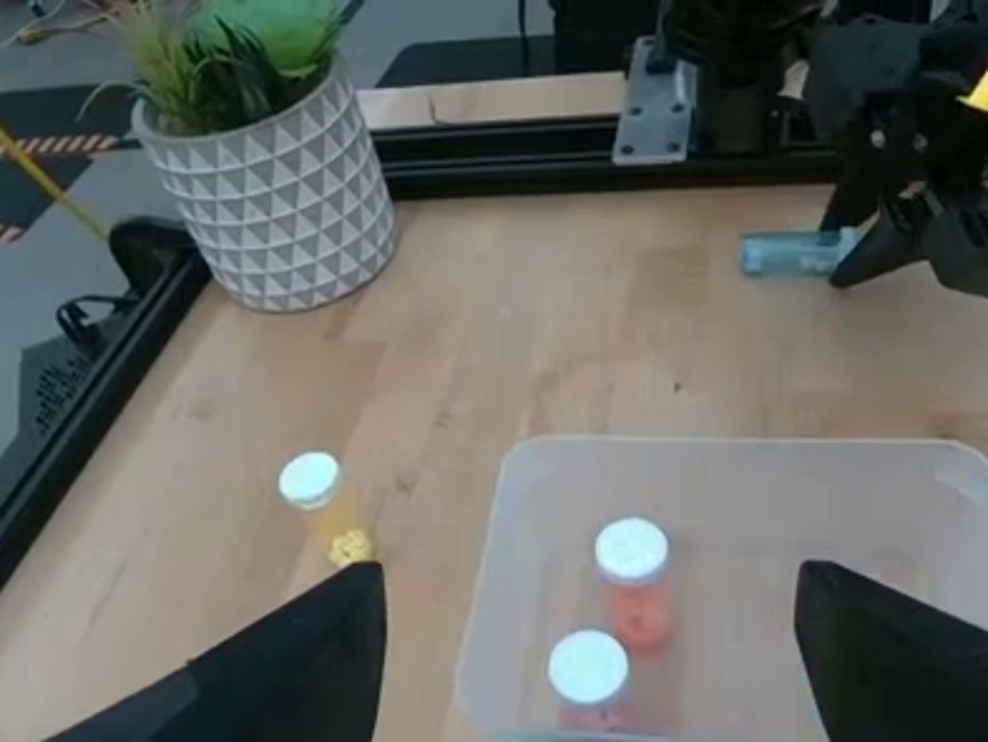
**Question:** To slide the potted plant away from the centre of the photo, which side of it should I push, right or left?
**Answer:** Right

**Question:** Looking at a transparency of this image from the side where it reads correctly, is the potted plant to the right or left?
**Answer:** Left

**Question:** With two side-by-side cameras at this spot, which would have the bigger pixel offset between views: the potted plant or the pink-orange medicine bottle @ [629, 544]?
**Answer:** The pink-orange medicine bottle

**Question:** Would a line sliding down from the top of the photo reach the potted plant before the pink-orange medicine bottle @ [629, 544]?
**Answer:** Yes

